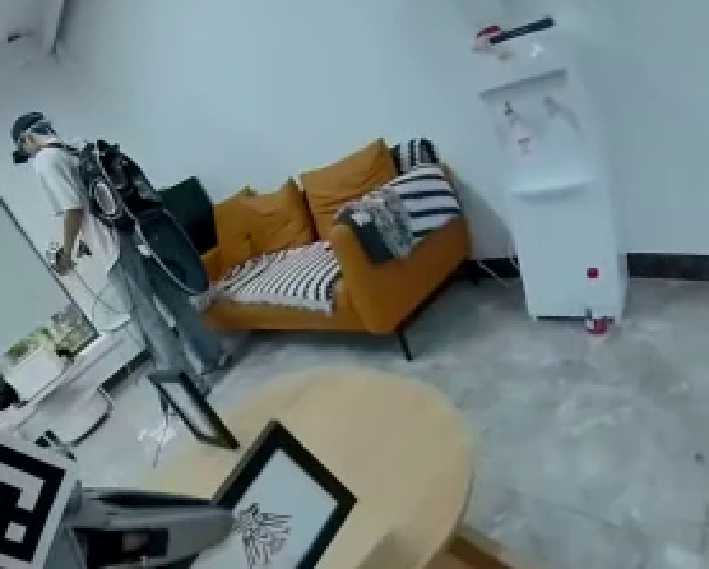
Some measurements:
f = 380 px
Q1. What's the camera's distance to the spot at column 279, row 241? A rough figure will do.
A1. About 2.1m.

Q2. Give an estimate of the distance between the spot at column 253, row 207 and the spot at column 279, row 241. A rough figure will do.
A2. About 0.3m.

Q3. Say which is nearer to the lens: the spot at column 253, row 207 or the spot at column 350, row 233.
A3. The spot at column 350, row 233.

Q4. How far does the spot at column 141, row 468 sit from the spot at column 409, row 121? A rough figure will do.
A4. About 1.9m.

Q5. Is the spot at column 409, row 121 nearer the camera than the spot at column 434, row 539, or is it the reverse?
A5. The spot at column 434, row 539.

Q6. What is the depth value of the spot at column 141, row 468? A rough figure will do.
A6. About 1.4m.

Q7. If you stretched a string from the spot at column 587, row 307 straight to the spot at column 434, row 539, how long would it be? A rough figure will do.
A7. About 1.0m.

Q8. please estimate depth for the spot at column 587, row 307
A rough figure will do.
A8. About 1.1m.

